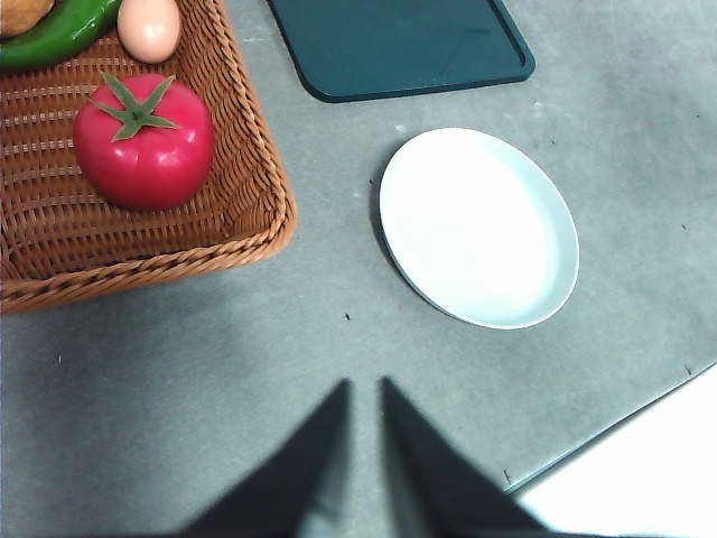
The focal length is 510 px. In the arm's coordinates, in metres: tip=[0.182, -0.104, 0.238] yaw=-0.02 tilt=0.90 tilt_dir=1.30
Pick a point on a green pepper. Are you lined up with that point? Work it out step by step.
Green pepper: pixel (56, 33)
Going straight down, the gripper lands at: (263, 488)
Offset right in the image ≈ -0.171 m
Offset up in the image ≈ 0.274 m
Image right, in the arm's axes = (cos(yaw), sin(yaw)) = (cos(-0.02), sin(-0.02)) = (1.000, -0.020)
Image up, in the arm's axes = (-sin(yaw), cos(yaw)) = (0.020, 1.000)
Move = offset right × image right + offset up × image up = -0.171 × (1.000, -0.020) + 0.274 × (0.020, 1.000) = (-0.166, 0.277) m
Target = tip + move = (0.182, -0.104) + (-0.166, 0.277) = (0.016, 0.173) m
Length of the move = √((-0.166)² + 0.277²) = 0.323 m
Lined up (within 0.02 m)? 0.323 ≥ 0.02, so no
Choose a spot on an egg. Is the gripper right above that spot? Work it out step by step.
Egg: pixel (149, 27)
Going straight down, the gripper lands at: (263, 488)
Offset right in the image ≈ -0.113 m
Offset up in the image ≈ 0.289 m
Image right, in the arm's axes = (cos(yaw), sin(yaw)) = (cos(-0.02), sin(-0.02)) = (1.000, -0.020)
Image up, in the arm's axes = (-sin(yaw), cos(yaw)) = (0.020, 1.000)
Move = offset right × image right + offset up × image up = -0.113 × (1.000, -0.020) + 0.289 × (0.020, 1.000) = (-0.107, 0.291) m
Target = tip + move = (0.182, -0.104) + (-0.107, 0.291) = (0.075, 0.187) m
Length of the move = √((-0.107)² + 0.291²) = 0.310 m
Lined up (within 0.02 m)? 0.310 ≥ 0.02, so no
